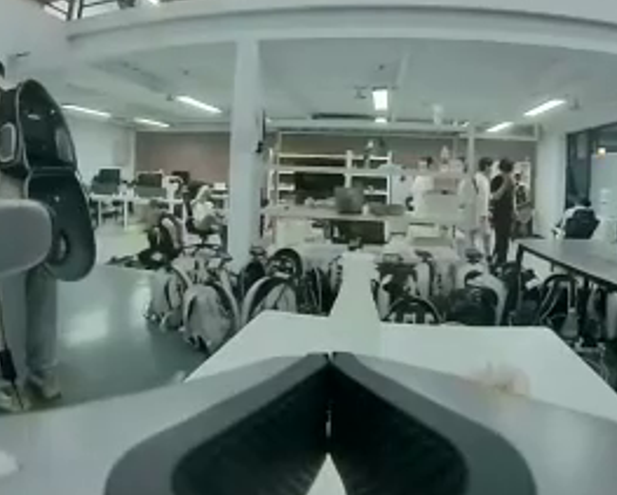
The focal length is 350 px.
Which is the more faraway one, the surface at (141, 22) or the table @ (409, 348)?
the surface at (141, 22)
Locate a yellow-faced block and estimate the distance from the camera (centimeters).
can't see any yellow-faced block
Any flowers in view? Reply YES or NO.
NO
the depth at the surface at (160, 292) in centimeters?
241 cm
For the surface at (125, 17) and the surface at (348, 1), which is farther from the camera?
the surface at (125, 17)
